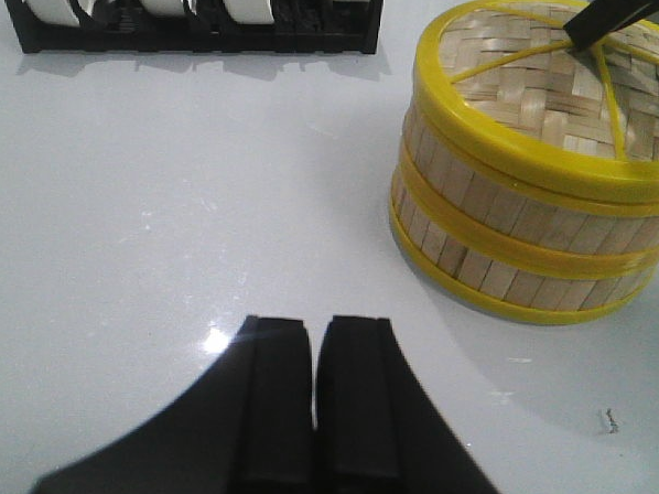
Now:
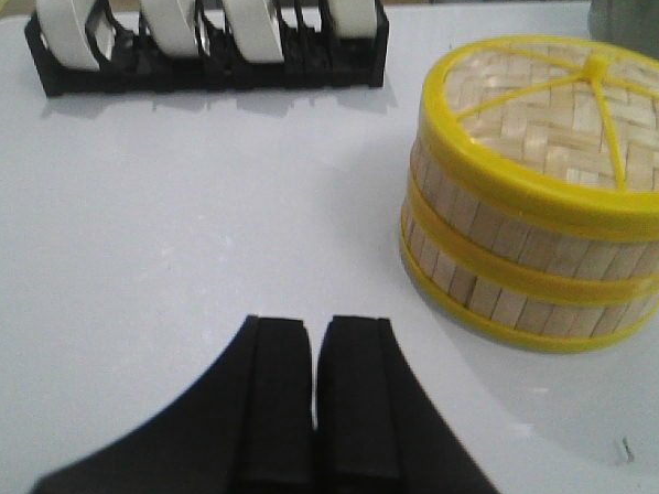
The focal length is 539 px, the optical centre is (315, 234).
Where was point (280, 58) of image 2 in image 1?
[270, 20]
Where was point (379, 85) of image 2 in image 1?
[372, 52]
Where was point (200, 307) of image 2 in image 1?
[181, 273]
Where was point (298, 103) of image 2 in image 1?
[287, 66]
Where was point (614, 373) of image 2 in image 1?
[602, 347]
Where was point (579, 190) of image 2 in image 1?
[576, 158]
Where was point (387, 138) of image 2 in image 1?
[379, 105]
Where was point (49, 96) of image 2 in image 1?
[25, 52]
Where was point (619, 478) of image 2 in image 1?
[604, 452]
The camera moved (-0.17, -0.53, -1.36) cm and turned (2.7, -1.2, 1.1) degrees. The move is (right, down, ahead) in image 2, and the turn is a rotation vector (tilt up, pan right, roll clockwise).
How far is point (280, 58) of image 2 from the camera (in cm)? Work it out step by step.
Same point in image 1: (270, 20)
Lens distortion: small
With the camera's turn undone = (270, 20) rotated by (-2.7, 1.2, -1.1) degrees = (278, 50)
Disparity in y = 50 − 58 = -8 px, too small to triangulate
Depth by eye ≈ 64.1 cm
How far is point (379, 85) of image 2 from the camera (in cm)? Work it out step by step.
Same point in image 1: (372, 52)
Lens distortion: small
With the camera's turn undone = (372, 52) rotated by (-2.7, 1.2, -1.1) degrees = (379, 78)
Disparity in y = 78 − 85 = -7 px, too small to triangulate
Depth by eye ≈ 66.4 cm
